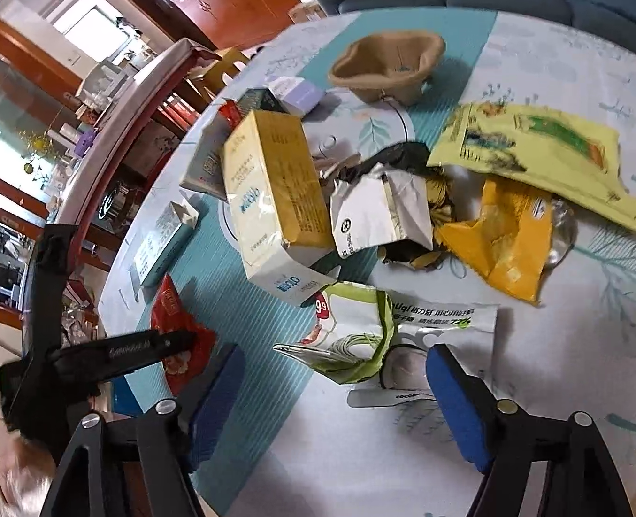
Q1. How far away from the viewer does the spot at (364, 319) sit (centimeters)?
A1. Roughly 15.3 centimeters

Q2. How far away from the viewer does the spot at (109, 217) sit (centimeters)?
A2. Roughly 125.2 centimeters

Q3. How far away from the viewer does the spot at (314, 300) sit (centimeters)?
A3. Roughly 19.3 centimeters

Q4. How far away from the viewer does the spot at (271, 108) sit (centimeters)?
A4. Roughly 25.9 centimeters

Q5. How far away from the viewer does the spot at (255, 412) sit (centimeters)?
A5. Roughly 18.3 centimeters

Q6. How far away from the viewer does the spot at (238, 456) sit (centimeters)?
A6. Roughly 17.5 centimeters

